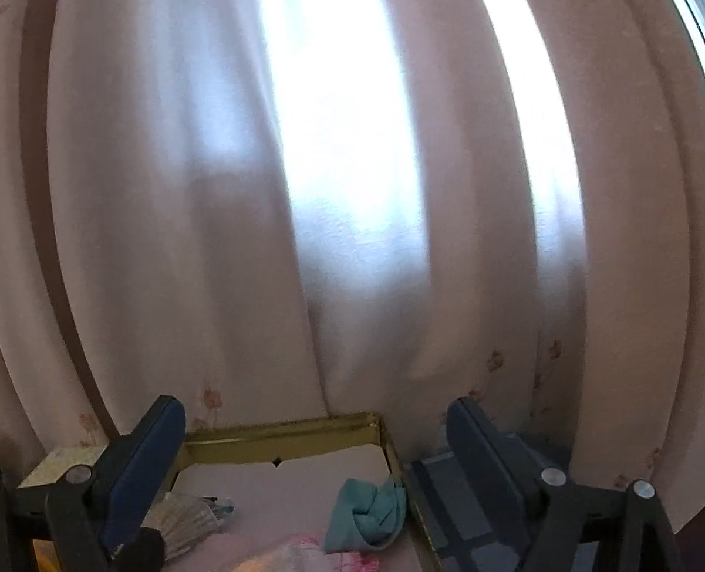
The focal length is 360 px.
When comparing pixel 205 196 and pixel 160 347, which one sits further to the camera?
pixel 160 347

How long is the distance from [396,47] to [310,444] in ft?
1.084

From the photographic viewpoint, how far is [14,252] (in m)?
0.195

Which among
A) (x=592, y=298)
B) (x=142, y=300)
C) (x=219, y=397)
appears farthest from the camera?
(x=219, y=397)

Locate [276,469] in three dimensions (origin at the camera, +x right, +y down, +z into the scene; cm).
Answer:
(-6.5, 16.3, 28.6)

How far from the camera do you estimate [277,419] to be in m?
0.289

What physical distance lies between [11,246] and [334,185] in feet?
0.884

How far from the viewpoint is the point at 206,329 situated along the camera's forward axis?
0.253 m

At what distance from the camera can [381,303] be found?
0.264 meters

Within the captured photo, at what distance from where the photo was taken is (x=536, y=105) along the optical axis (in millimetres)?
238

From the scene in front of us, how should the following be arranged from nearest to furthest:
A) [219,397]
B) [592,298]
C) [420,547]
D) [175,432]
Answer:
1. [175,432]
2. [420,547]
3. [592,298]
4. [219,397]

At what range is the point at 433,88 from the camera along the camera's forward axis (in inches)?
8.81

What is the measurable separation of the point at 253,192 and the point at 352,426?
207 millimetres

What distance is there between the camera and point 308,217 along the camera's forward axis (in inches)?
9.64

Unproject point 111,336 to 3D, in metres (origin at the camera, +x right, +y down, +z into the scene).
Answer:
(-0.190, 0.039, 0.239)

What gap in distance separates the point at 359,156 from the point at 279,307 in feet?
0.396

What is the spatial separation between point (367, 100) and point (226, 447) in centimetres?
30.8

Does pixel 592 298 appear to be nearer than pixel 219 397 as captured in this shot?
Yes

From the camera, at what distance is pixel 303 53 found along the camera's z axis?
0.745ft

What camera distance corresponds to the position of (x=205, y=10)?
0.192 metres

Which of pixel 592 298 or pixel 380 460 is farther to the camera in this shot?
pixel 380 460

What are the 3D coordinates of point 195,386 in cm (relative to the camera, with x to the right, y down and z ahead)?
(-12.7, 8.3, 26.7)

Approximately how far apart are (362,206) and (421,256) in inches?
2.20
